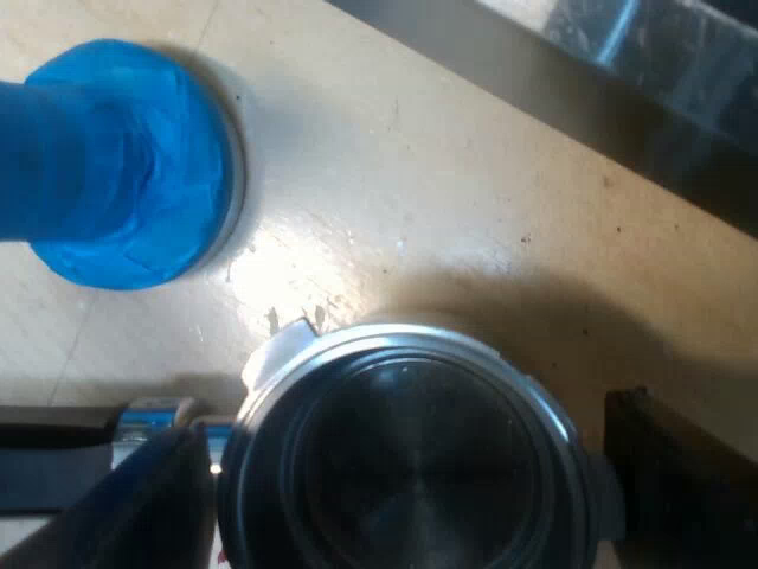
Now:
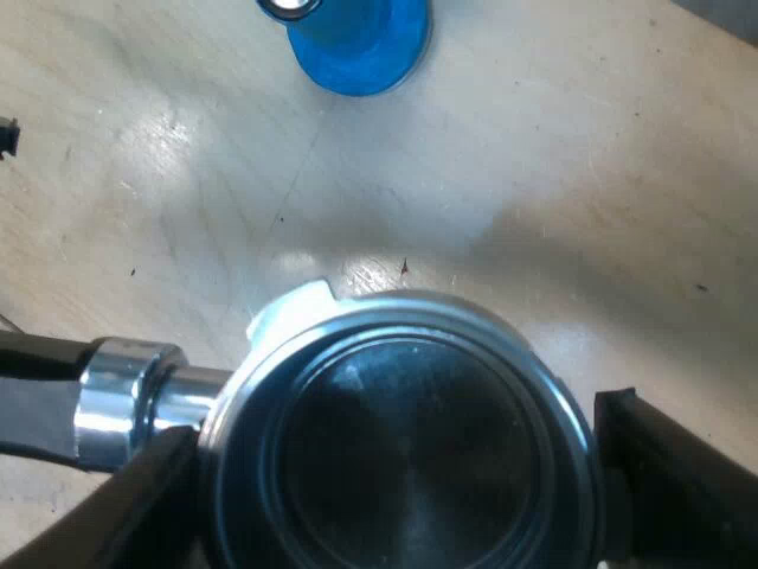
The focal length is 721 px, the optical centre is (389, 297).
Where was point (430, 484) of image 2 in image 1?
moved
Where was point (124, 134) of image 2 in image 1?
out of view
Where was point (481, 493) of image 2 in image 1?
moved
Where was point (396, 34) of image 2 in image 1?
[168, 202]
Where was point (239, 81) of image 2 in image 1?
out of view
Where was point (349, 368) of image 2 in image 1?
moved
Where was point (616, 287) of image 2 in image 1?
out of view
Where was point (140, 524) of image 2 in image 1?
on the gripper
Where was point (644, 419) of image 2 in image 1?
on the gripper
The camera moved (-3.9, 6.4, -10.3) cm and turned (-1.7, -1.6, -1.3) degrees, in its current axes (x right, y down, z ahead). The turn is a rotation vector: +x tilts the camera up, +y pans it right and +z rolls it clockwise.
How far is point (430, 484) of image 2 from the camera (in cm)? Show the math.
Same point in image 1: it moved, so can't triangulate
Estimated depth ≈ 11.9 cm
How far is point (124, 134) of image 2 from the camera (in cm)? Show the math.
Same point in image 1: out of view, so can't triangulate
Estimated depth ≈ 29.3 cm
